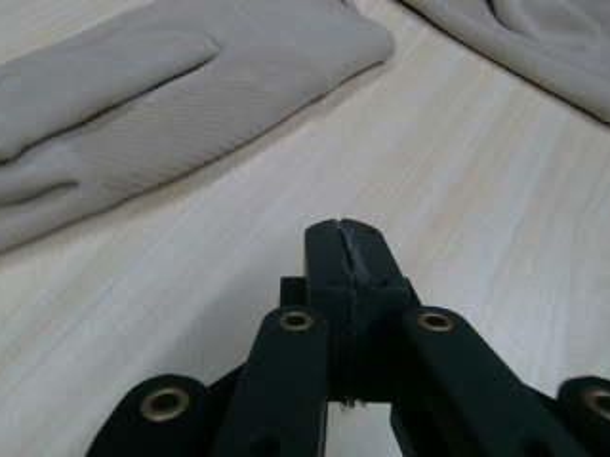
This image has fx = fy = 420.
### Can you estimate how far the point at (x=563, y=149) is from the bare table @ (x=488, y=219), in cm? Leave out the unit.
6

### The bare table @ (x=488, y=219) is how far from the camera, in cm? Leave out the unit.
16

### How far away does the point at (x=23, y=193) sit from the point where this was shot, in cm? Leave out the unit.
13

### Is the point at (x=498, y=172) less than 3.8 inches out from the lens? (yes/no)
No

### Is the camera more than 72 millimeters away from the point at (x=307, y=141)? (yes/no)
Yes

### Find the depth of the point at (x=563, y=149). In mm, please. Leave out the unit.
187

